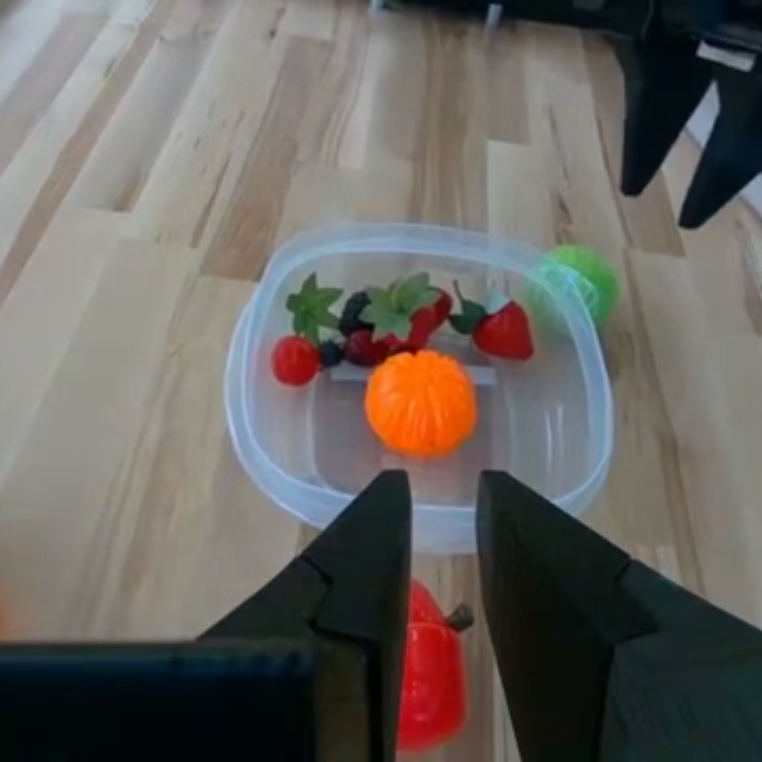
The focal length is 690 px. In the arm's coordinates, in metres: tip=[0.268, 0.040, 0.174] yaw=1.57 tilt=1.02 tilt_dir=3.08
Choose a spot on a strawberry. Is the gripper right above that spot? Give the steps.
Strawberry: at (498, 329)
Where the gripper would land: (372, 751)
Offset right in the picture ~ 0.061 m
Offset up in the picture ~ 0.194 m
Picture right, in the arm's axes = (cos(yaw), sin(yaw)) = (cos(1.57), sin(1.57)) = (0.001, 1.000)
Picture up, in the arm's axes = (-sin(yaw), cos(yaw)) = (-1.000, 0.001)
Move = offset right * picture right + offset up * picture up = 0.061 * (0.001, 1.000) + 0.194 * (-1.000, 0.001) = (-0.194, 0.061) m
New position = tip + move = (0.268, 0.040) + (-0.194, 0.061) = (0.074, 0.101) m
Distance to move = sqrt((-0.194)**2 + 0.061**2) = 0.203 m
Lined up (within 0.02 m)? 0.203 >= 0.02, so no
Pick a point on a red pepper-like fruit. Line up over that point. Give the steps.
Red pepper-like fruit: at (432, 669)
Where the gripper would land: (372, 751)
Offset right in the picture ~ 0.019 m
Offset up in the picture ~ 0.019 m
Picture right, in the arm's axes = (cos(yaw), sin(yaw)) = (cos(1.57), sin(1.57)) = (0.001, 1.000)
Picture up, in the arm's axes = (-sin(yaw), cos(yaw)) = (-1.000, 0.001)
Move = offset right * picture right + offset up * picture up = 0.019 * (0.001, 1.000) + 0.019 * (-1.000, 0.001) = (-0.019, 0.019) m
New position = tip + move = (0.268, 0.040) + (-0.019, 0.019) = (0.249, 0.059) m
Distance to move = sqrt((-0.019)**2 + 0.019**2) = 0.027 m
Lined up before the move (within 0.02 m)? 0.027 >= 0.02, so no
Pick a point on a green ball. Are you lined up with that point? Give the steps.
Green ball: at (572, 271)
Where the gripper would land: (372, 751)
Offset right in the picture ~ 0.103 m
Offset up in the picture ~ 0.228 m
Picture right, in the arm's axes = (cos(yaw), sin(yaw)) = (cos(1.57), sin(1.57)) = (0.001, 1.000)
Picture up, in the arm's axes = (-sin(yaw), cos(yaw)) = (-1.000, 0.001)
Move = offset right * picture right + offset up * picture up = 0.103 * (0.001, 1.000) + 0.228 * (-1.000, 0.001) = (-0.228, 0.103) m
New position = tip + move = (0.268, 0.040) + (-0.228, 0.103) = (0.040, 0.143) m
Distance to move = sqrt((-0.228)**2 + 0.103**2) = 0.250 m
Lined up (within 0.02 m)? 0.250 >= 0.02, so no
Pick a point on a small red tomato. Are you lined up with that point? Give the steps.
Small red tomato: at (295, 360)
Where the gripper would land: (372, 751)
Offset right in the picture ~ -0.042 m
Offset up in the picture ~ 0.171 m
Picture right, in the arm's axes = (cos(yaw), sin(yaw)) = (cos(1.57), sin(1.57)) = (0.001, 1.000)
Picture up, in the arm's axes = (-sin(yaw), cos(yaw)) = (-1.000, 0.001)
Move = offset right * picture right + offset up * picture up = -0.042 * (0.001, 1.000) + 0.171 * (-1.000, 0.001) = (-0.171, -0.042) m
New position = tip + move = (0.268, 0.040) + (-0.171, -0.042) = (0.097, -0.002) m
Distance to move = sqrt((-0.171)**2 + (-0.042)**2) = 0.176 m
Lined up (within 0.02 m)? 0.176 >= 0.02, so no
